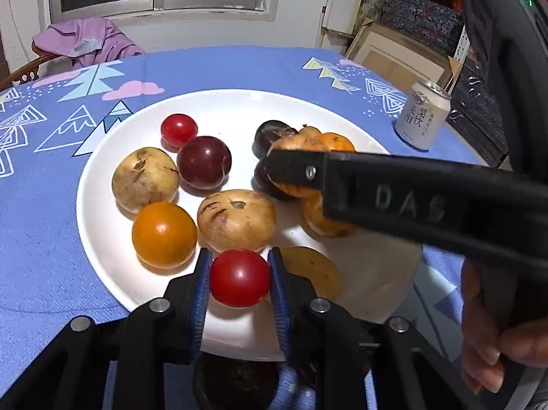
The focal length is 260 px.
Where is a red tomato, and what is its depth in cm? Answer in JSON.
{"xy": [239, 278], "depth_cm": 10.6}
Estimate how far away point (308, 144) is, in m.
0.20
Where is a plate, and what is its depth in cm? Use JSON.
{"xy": [94, 218], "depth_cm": 14.3}
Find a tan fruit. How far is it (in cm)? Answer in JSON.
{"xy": [236, 219], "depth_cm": 14.0}
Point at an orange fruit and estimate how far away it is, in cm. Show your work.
Location: (164, 234)
Opposite edges: (164, 201), (164, 270)
Size in pixels = 270 - 201 = 69 px
Real size ~ 3.8 cm
Distance = focal length * real size / size in pixels = 260 * 3.8 / 69 = 14.3 cm
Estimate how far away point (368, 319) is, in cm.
11.0
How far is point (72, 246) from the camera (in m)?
0.16
